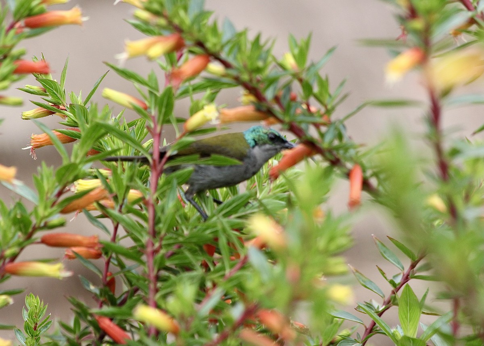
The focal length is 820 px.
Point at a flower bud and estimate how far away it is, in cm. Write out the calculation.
Location: (37, 269)
Edge pixels: (5, 267), (71, 271)
Apparent size = sqrt((71 - 5)**2 + (271 - 267)**2) = 66 px
Physical size ~ 3.8 cm
Distance = focal length * physical size / apparent size = 820 * 3.8 / 66 = 47.2 cm
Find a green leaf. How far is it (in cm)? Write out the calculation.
Location: (123, 137)
Edge pixels: (97, 121), (150, 155)
Apparent size = sqrt((150 - 97)**2 + (155 - 121)**2) = 63 px
Physical size ~ 3.7 cm
Distance = focal length * physical size / apparent size = 820 * 3.7 / 63 = 48.2 cm
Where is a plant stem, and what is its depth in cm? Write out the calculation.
Location: (389, 297)
Edge pixels: (361, 344), (421, 254)
Apparent size = sqrt((421 - 361)**2 + (344 - 254)**2) = 108 px
Physical size ~ 7.3 cm
Distance = focal length * physical size / apparent size = 820 * 7.3 / 108 = 55.4 cm
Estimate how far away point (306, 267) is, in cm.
40.2
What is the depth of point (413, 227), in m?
0.393
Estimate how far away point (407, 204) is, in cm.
39.2
